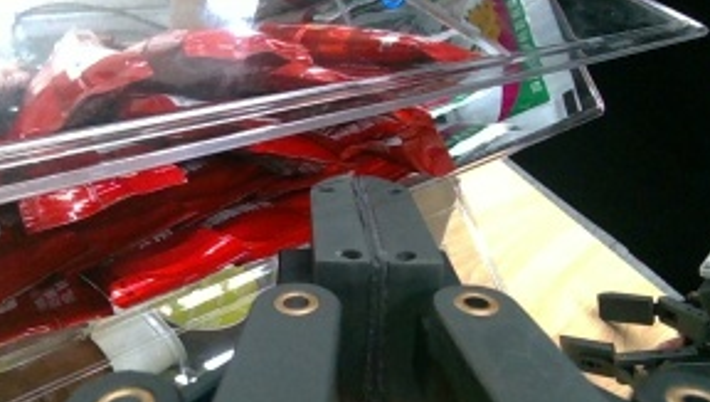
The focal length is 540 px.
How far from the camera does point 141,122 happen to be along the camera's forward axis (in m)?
0.078

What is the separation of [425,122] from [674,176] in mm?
1192

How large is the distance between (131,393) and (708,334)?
41.2 cm

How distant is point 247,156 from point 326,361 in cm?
7.0

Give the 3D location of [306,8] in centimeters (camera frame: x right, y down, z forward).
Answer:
(-1.7, -6.5, 18.5)

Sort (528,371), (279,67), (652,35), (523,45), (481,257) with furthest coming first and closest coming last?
(481,257)
(523,45)
(652,35)
(279,67)
(528,371)

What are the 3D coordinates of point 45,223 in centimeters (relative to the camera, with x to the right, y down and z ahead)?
(-4.9, 0.3, 8.1)

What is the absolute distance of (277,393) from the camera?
58 mm

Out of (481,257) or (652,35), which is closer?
(652,35)

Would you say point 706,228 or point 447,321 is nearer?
point 447,321

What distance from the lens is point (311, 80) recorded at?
0.381ft

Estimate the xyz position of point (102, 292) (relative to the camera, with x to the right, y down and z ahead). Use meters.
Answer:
(-0.048, 0.017, 0.097)

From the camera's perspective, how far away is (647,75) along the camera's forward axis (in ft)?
3.614

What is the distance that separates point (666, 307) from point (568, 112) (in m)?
0.283

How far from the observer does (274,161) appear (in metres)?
0.127

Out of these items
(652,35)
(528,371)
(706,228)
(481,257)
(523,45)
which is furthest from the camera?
(706,228)

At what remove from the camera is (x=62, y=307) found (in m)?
0.094

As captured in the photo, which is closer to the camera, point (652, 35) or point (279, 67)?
point (279, 67)

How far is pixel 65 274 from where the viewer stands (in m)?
0.101

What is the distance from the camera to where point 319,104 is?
9.9cm

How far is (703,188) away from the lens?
1.122 metres

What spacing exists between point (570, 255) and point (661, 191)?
0.806 metres
